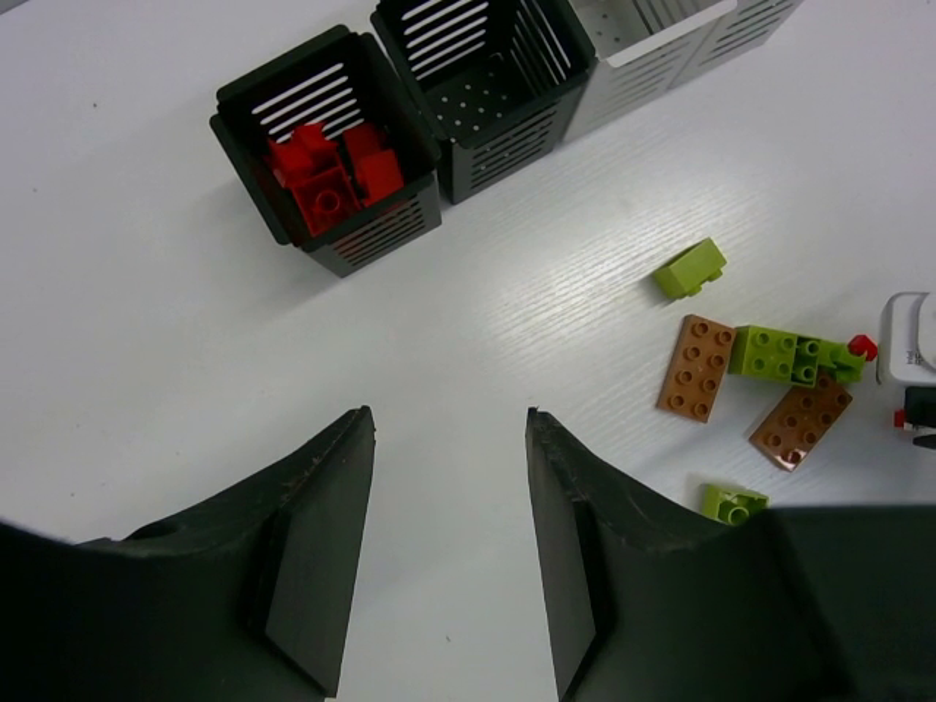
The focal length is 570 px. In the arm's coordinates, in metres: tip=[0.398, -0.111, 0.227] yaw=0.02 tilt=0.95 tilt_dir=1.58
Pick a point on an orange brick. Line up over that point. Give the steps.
Orange brick: at (704, 347)
Spot straight below the gripper: (460, 409)
Gap right in the image ≈ 0.155 m
Gap up in the image ≈ 0.037 m
Image right, in the arm's axes = (cos(yaw), sin(yaw)) = (cos(0.02), sin(0.02)) = (1.000, 0.020)
Image up, in the arm's axes = (-sin(yaw), cos(yaw)) = (-0.020, 1.000)
Move = gap right · image right + gap up · image up = 0.155 · (1.000, 0.020) + 0.037 · (-0.020, 1.000) = (0.154, 0.040) m
New position = tip + move = (0.398, -0.111) + (0.154, 0.040) = (0.552, -0.071) m
Distance to move = √(0.154² + 0.040²) = 0.159 m
Lined up before the move (within 0.02 m)? 0.159 ≥ 0.02, so no
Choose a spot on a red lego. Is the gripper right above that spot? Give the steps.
Red lego: at (863, 347)
Spot straight below the gripper: (460, 409)
Gap right in the image ≈ 0.262 m
Gap up in the image ≈ 0.037 m
Image right, in the arm's axes = (cos(yaw), sin(yaw)) = (cos(0.02), sin(0.02)) = (1.000, 0.020)
Image up, in the arm's axes = (-sin(yaw), cos(yaw)) = (-0.020, 1.000)
Move = gap right · image right + gap up · image up = 0.262 · (1.000, 0.020) + 0.037 · (-0.020, 1.000) = (0.261, 0.042) m
New position = tip + move = (0.398, -0.111) + (0.261, 0.042) = (0.659, -0.069) m
Distance to move = √(0.261² + 0.042²) = 0.264 m
Lined up (within 0.02 m)? 0.264 ≥ 0.02, so no
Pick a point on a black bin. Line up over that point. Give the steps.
Black bin: at (337, 81)
Spot straight below the gripper: (460, 409)
Gap right in the image ≈ -0.061 m
Gap up in the image ≈ 0.170 m
Image right, in the arm's axes = (cos(yaw), sin(yaw)) = (cos(0.02), sin(0.02)) = (1.000, 0.020)
Image up, in the arm's axes = (-sin(yaw), cos(yaw)) = (-0.020, 1.000)
Move = gap right · image right + gap up · image up = -0.061 · (1.000, 0.020) + 0.170 · (-0.020, 1.000) = (-0.064, 0.169) m
New position = tip + move = (0.398, -0.111) + (-0.064, 0.169) = (0.334, 0.058) m
Distance to move = √((-0.064)² + 0.169²) = 0.181 m
Lined up before the move (within 0.02 m)? 0.181 ≥ 0.02, so no
